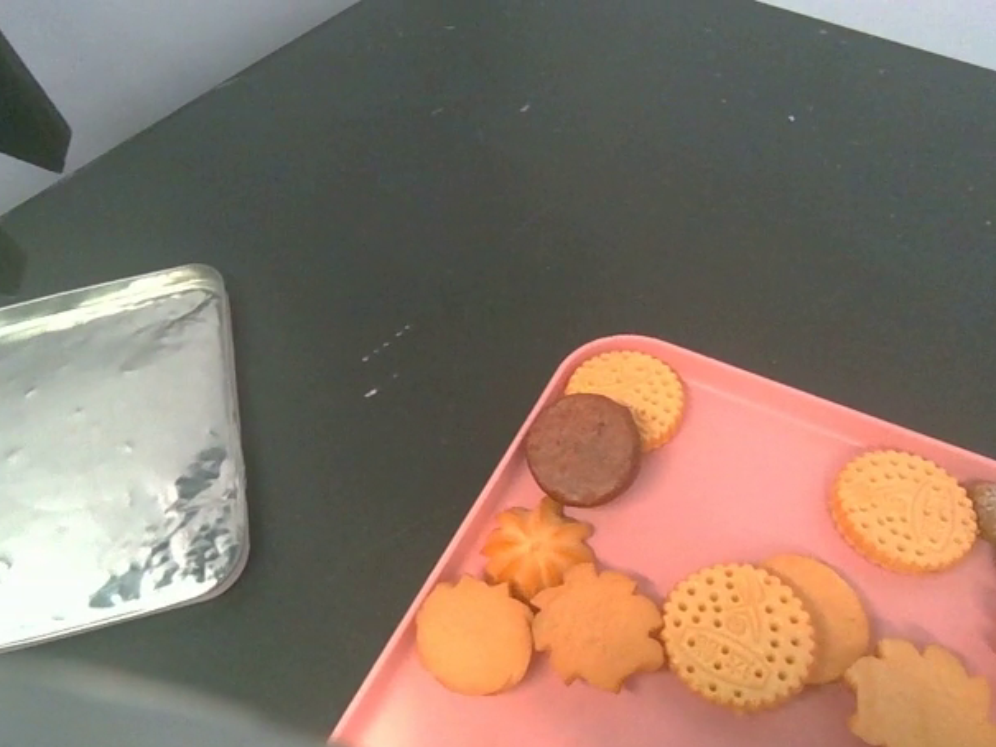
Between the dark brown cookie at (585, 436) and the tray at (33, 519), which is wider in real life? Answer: tray
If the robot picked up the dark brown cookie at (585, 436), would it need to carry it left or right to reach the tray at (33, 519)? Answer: left
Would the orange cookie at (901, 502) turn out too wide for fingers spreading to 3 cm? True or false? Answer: true
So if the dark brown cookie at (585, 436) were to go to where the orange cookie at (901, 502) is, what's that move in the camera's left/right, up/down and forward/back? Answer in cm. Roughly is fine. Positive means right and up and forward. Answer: (+11, -2, -2)
